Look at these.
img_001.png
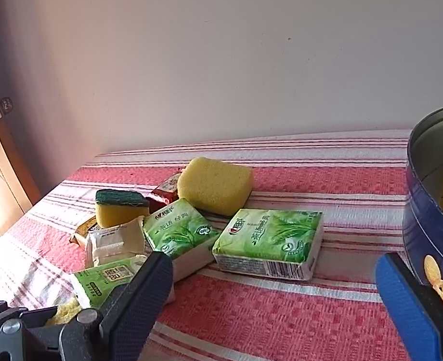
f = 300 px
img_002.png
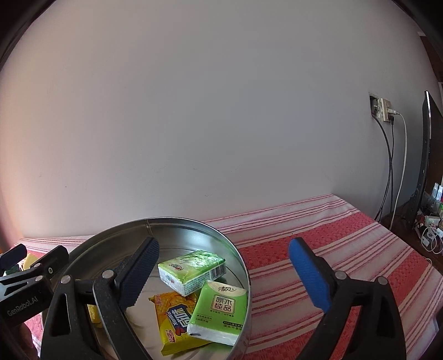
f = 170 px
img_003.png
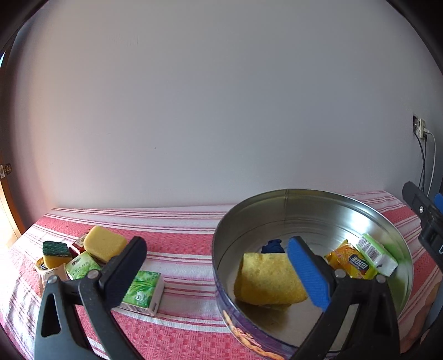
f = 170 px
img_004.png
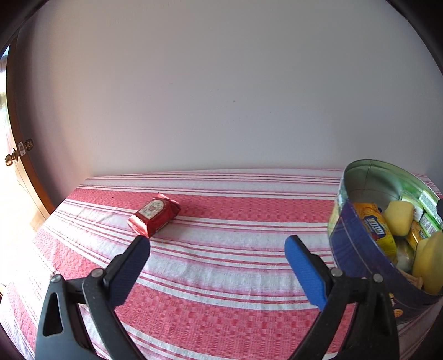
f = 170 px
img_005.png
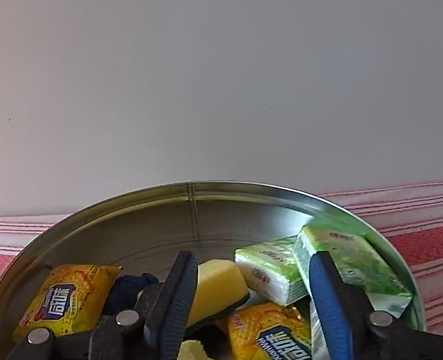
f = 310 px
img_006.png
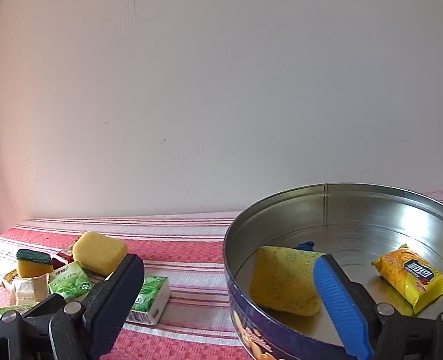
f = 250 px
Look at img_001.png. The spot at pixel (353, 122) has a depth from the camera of 35 cm.
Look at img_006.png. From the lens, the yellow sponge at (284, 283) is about 19 cm away.
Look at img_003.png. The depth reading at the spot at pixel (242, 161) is 33 cm.
